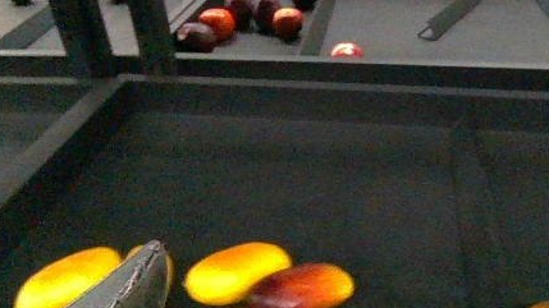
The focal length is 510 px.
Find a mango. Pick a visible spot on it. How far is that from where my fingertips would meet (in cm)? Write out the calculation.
Where the fingertips would meet: pixel (373, 263), depth ≈ 10.0 cm
Mango: pixel (220, 280), depth ≈ 56.4 cm
Ahead = object depth − fingertip depth = 56.4 − 10.0 = 46.4 cm
Right of the fingertips ≈ -13.2 cm
Down from the fingertips ≈ 12.3 cm
Straight-line distance = √(ahead² + right² + down²) = √(46.4² + (-13.2)² + 12.3²) = 49.8 cm
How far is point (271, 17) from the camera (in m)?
1.244
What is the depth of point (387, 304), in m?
0.587
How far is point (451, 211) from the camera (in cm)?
73.4
